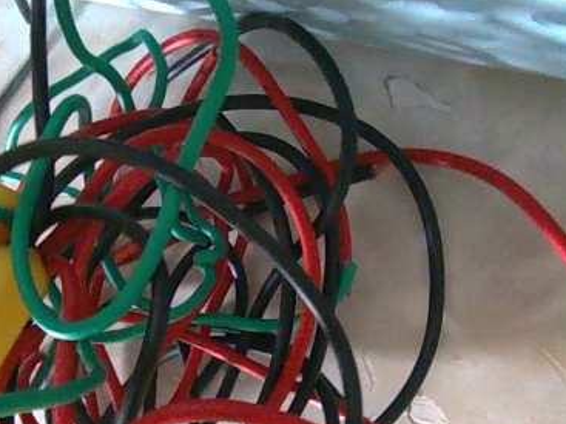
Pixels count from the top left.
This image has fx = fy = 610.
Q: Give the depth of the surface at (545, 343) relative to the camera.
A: 128 mm, roughly.
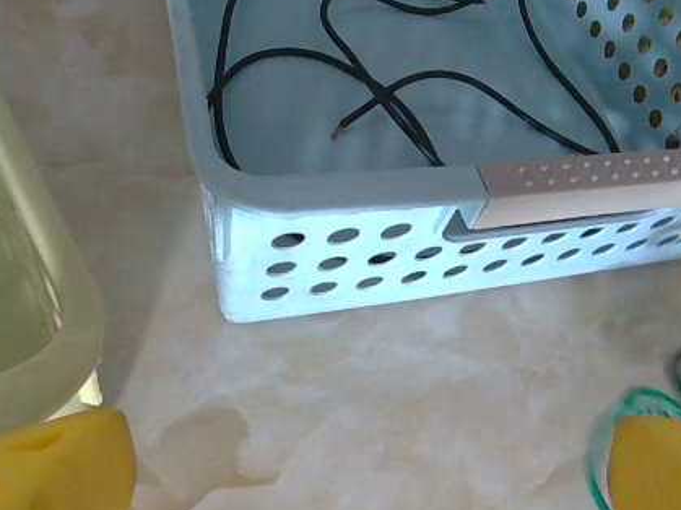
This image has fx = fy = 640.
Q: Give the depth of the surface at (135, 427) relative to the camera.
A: 186 mm, roughly.
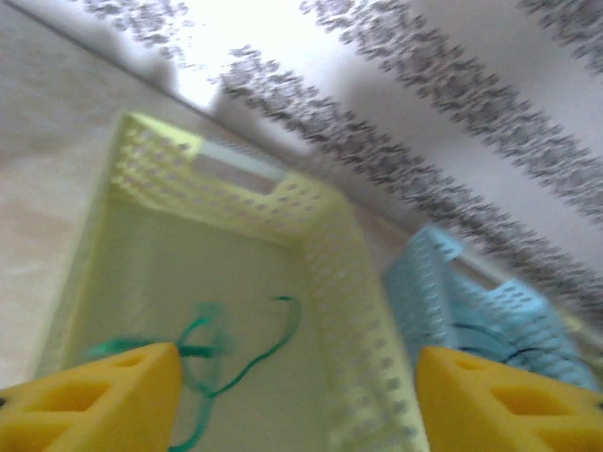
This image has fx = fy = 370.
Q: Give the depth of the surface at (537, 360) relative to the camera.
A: 434 mm, roughly.
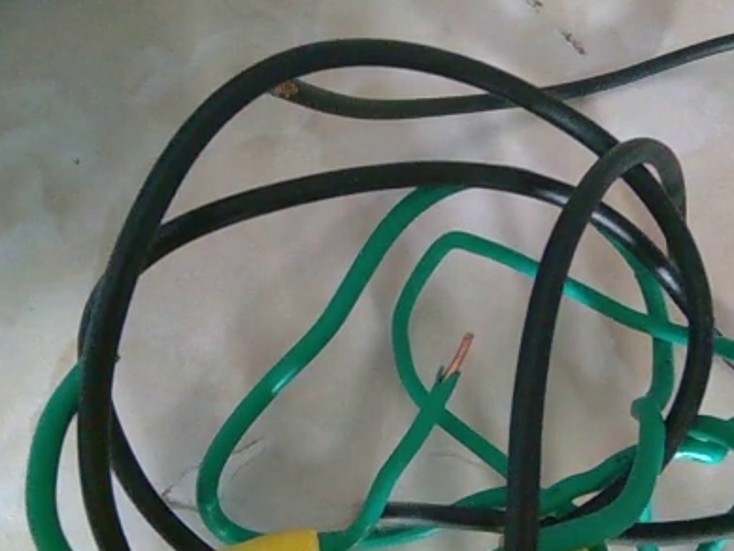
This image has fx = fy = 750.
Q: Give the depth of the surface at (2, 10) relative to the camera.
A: 138 mm, roughly.
